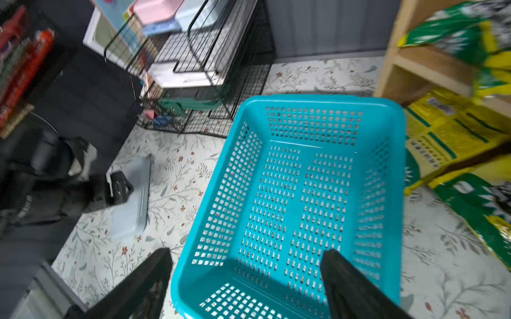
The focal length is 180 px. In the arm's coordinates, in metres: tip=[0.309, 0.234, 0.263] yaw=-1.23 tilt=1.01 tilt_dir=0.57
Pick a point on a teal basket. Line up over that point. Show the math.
Teal basket: pixel (304, 193)
Going straight down, the gripper lands at: (301, 261)
Error right in the image ≈ 0.021 m
Error up in the image ≈ 0.109 m
Image right, in the arm's axes = (cos(yaw), sin(yaw)) = (cos(-1.23), sin(-1.23)) = (0.334, -0.942)
Image up, in the arm's axes = (-sin(yaw), cos(yaw)) = (0.942, 0.334)
Move = error right × image right + error up × image up = 0.021 × (0.334, -0.942) + 0.109 × (0.942, 0.334) = (0.110, 0.017) m
New position = tip + move = (0.309, 0.234) + (0.110, 0.017) = (0.419, 0.251) m
Length of the move = √(0.110² + 0.017²) = 0.111 m
Lined up to begin with (within 0.02 m)? 0.111 ≥ 0.02, so no
